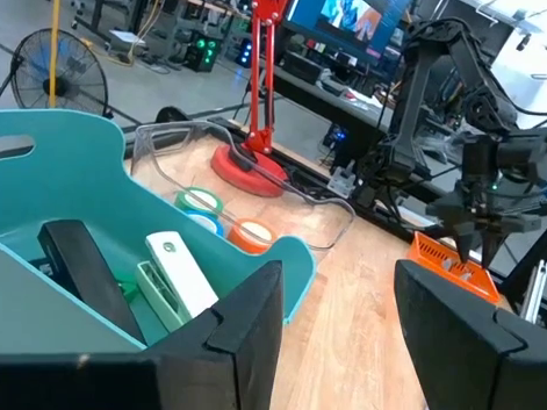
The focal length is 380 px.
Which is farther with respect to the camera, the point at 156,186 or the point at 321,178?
the point at 321,178

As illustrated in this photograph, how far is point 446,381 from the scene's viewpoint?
0.241ft

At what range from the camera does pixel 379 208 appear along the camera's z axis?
80.2 centimetres

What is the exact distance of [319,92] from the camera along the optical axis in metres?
1.09

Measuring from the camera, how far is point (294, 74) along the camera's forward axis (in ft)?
3.65

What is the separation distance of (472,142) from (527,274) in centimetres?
34.8

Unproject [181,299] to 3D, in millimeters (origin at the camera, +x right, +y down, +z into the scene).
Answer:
(-76, 79, 323)

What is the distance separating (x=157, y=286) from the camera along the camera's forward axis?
355mm

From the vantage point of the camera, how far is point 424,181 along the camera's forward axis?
1.04 metres

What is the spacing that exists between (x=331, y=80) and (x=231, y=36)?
170.58 inches

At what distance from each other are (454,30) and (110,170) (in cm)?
61.6

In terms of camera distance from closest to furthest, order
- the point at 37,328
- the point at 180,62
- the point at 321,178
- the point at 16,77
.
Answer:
the point at 37,328 < the point at 321,178 < the point at 16,77 < the point at 180,62

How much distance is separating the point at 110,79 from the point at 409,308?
151.83 inches

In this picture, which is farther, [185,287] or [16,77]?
[16,77]

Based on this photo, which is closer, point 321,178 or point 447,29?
point 447,29

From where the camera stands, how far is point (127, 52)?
3973 millimetres

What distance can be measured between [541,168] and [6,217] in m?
0.62

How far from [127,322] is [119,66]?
4.09 metres

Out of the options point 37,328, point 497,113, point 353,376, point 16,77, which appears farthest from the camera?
point 16,77

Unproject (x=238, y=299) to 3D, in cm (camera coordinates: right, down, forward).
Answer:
(-0.7, 2.0, 7.9)

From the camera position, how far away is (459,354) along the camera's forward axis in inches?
2.69

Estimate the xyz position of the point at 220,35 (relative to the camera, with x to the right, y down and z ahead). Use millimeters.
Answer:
(-690, -2226, 4995)

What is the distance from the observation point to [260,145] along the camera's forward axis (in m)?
0.70
